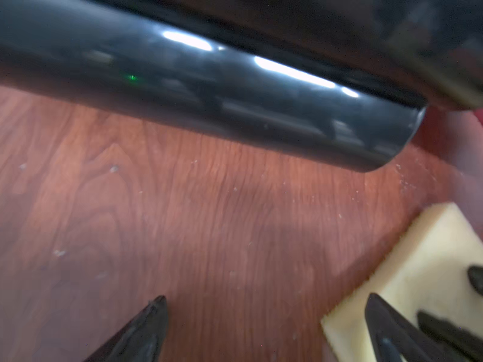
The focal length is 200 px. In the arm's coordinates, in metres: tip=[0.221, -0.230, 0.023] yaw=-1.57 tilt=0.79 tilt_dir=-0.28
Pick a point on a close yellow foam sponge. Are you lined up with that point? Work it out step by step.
Close yellow foam sponge: pixel (421, 279)
Spot straight below the gripper: (261, 295)
Offset right in the image ≈ 0.090 m
Offset up in the image ≈ 0.006 m
Image right, in the arm's axes = (cos(yaw), sin(yaw)) = (cos(-1.57), sin(-1.57)) = (0.001, -1.000)
Image up, in the arm's axes = (-sin(yaw), cos(yaw)) = (1.000, 0.001)
Move = offset right * image right + offset up * image up = 0.090 * (0.001, -1.000) + 0.006 * (1.000, 0.001) = (0.006, -0.090) m
Target = tip + move = (0.221, -0.230) + (0.006, -0.090) = (0.227, -0.320) m
Length of the move = sqrt(0.006^2 + (-0.090)^2) = 0.090 m
Lined up (within 0.02 m)? 0.090 >= 0.02, so no
